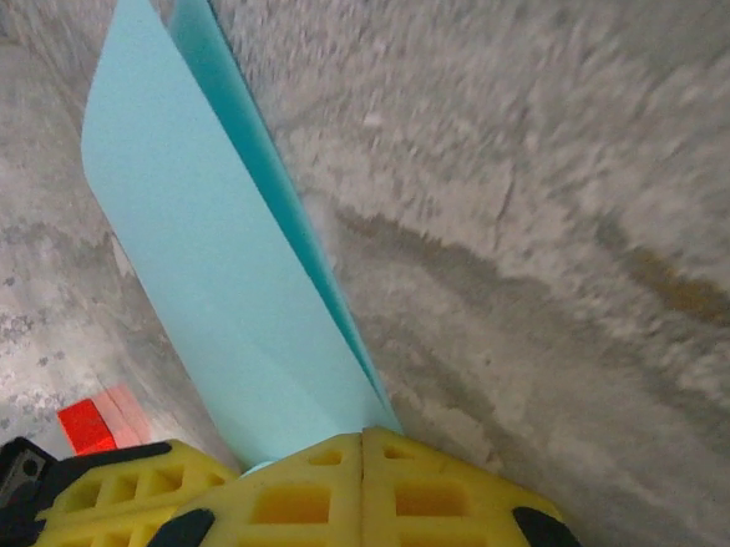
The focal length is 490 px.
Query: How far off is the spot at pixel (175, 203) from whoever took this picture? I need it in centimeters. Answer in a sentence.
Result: From the viewpoint of this photo, the spot at pixel (175, 203) is 12.1cm away.
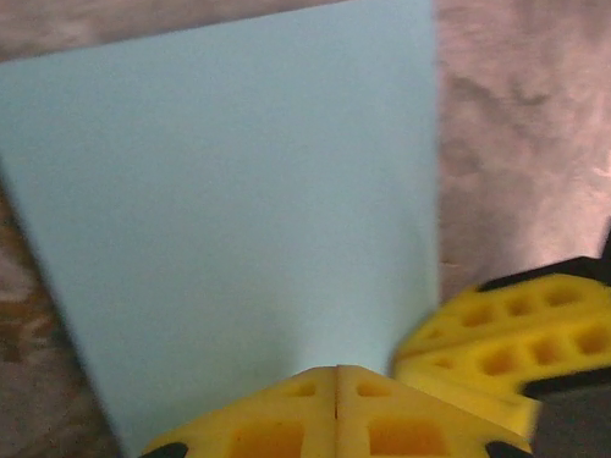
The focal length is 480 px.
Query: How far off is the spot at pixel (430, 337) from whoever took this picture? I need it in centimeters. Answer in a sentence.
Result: From the viewpoint of this photo, the spot at pixel (430, 337) is 13.8cm away.
